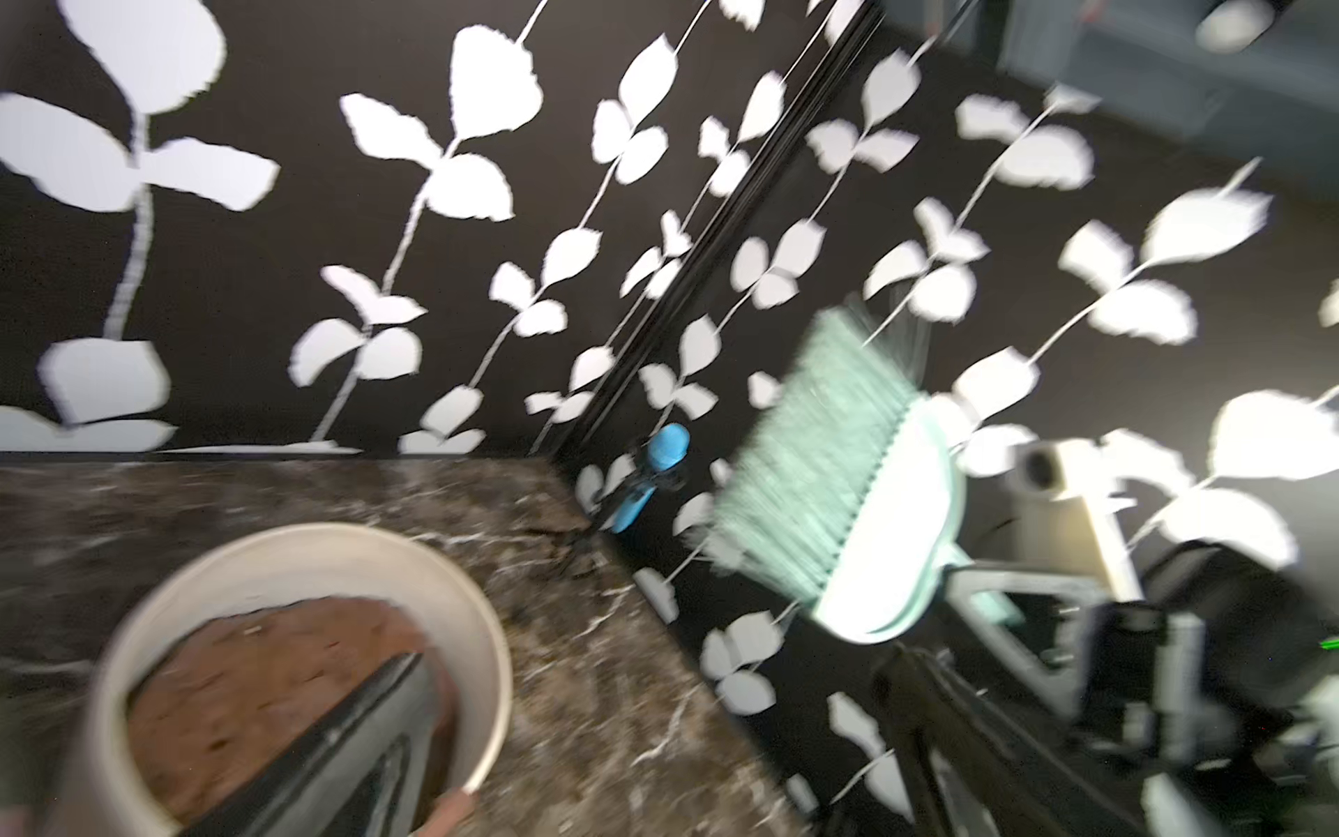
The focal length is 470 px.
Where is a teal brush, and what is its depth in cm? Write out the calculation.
Location: (839, 503)
Edges: (793, 599), (913, 385)
Size in the image = √((913 - 793)² + (599 - 385)²) = 245 px
Physical size ≈ 12.1 cm
Distance = focal length × physical size / size in the image = 470 × 12.1 / 245 = 23.2 cm
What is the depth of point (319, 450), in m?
0.628
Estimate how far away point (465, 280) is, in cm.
60.9
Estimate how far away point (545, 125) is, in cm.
54.6
